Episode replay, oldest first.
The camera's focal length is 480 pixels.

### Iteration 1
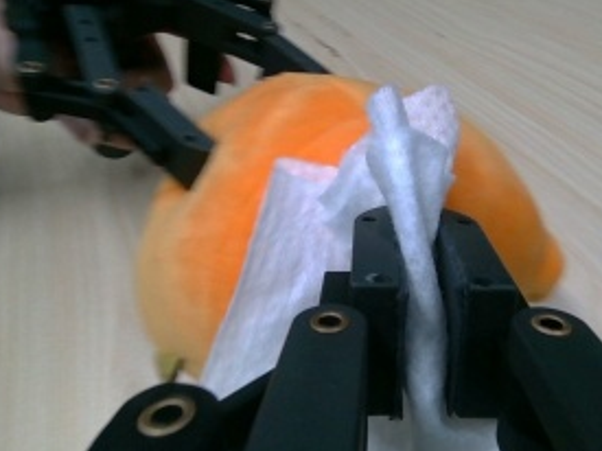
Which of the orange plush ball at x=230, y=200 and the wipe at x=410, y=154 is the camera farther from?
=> orange plush ball

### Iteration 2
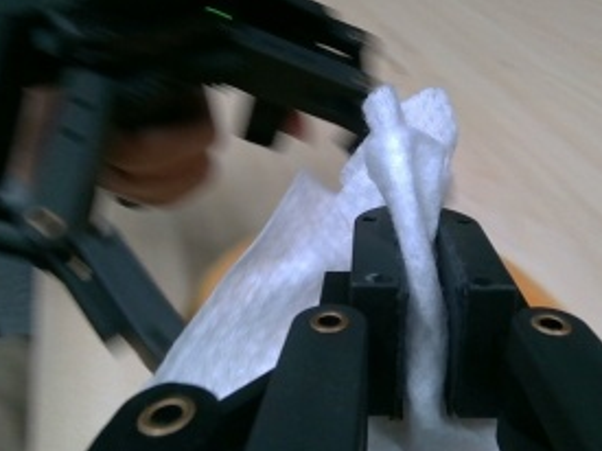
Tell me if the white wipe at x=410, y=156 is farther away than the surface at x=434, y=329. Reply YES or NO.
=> YES.
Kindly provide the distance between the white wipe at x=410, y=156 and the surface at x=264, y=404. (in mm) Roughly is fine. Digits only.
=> 69
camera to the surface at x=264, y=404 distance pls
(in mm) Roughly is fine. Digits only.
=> 55
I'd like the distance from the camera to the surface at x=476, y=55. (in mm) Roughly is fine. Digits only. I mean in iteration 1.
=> 334

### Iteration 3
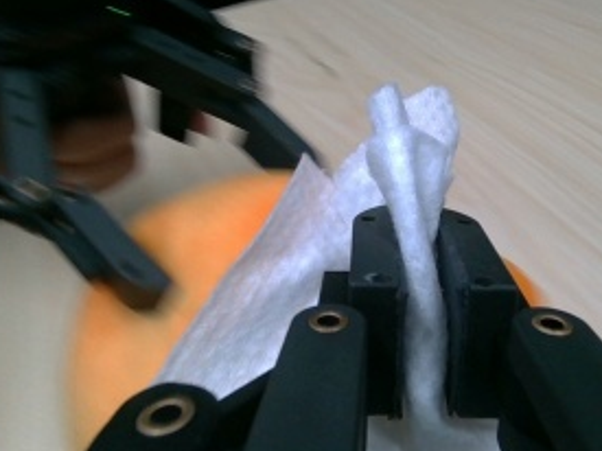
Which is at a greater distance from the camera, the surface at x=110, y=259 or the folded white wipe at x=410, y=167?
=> surface at x=110, y=259
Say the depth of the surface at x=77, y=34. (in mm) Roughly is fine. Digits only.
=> 182
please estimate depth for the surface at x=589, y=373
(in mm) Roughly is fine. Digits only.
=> 53

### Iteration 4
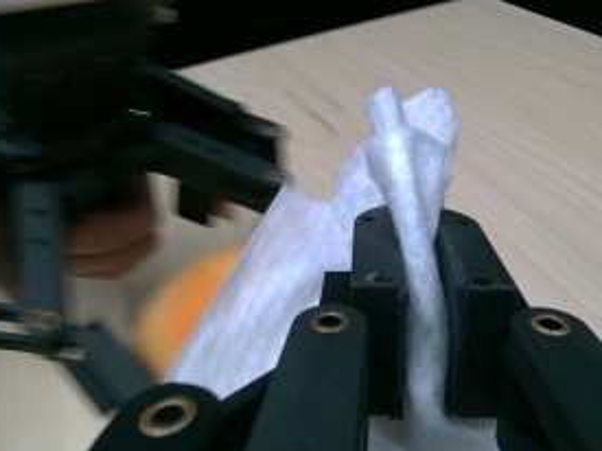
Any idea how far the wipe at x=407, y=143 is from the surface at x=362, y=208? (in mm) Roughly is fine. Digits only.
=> 20
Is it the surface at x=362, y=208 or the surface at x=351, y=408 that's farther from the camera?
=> surface at x=362, y=208
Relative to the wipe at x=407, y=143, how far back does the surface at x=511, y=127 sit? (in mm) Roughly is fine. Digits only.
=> 247
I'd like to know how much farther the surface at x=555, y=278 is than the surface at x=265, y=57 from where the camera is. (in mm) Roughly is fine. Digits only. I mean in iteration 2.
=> 45
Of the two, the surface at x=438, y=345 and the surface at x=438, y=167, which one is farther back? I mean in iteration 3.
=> surface at x=438, y=167
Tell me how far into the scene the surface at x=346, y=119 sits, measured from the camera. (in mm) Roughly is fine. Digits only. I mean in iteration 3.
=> 333
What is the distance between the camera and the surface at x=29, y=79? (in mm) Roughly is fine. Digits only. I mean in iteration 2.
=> 169
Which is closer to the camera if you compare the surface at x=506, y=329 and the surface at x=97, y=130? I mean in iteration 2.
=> surface at x=506, y=329
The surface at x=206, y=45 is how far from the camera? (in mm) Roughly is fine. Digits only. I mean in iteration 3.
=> 215
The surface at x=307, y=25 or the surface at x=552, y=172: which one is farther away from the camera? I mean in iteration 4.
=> surface at x=307, y=25
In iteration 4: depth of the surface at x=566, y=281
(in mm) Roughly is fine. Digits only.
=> 243
